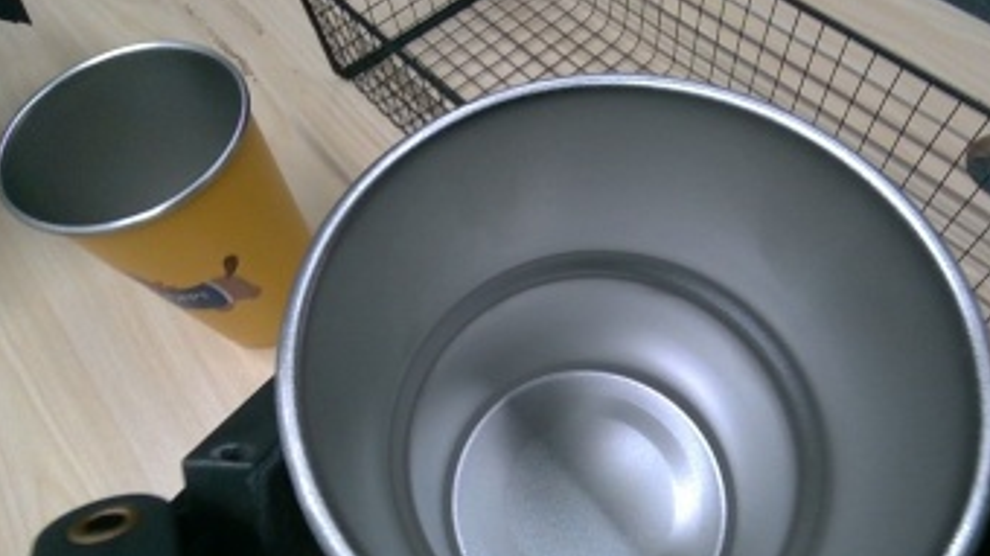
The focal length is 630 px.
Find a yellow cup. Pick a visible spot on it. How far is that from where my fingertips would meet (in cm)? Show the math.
Where the fingertips would meet: at (593, 374), depth ≈ 11.2 cm
Yellow cup: at (135, 161), depth ≈ 25.5 cm
Ahead = object depth − fingertip depth = 25.5 − 11.2 = 14.3 cm
Right of the fingertips ≈ -17.4 cm
Down from the fingertips ≈ -7.6 cm
Total distance = √(ahead² + right² + down²) = √(14.3² + (-17.4)² + (-7.6)²) = 23.8 cm
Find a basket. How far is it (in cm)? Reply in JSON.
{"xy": [435, 42], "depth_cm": 38.1}
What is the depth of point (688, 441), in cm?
10.9
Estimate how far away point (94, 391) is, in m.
0.294
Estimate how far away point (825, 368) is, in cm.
8.4
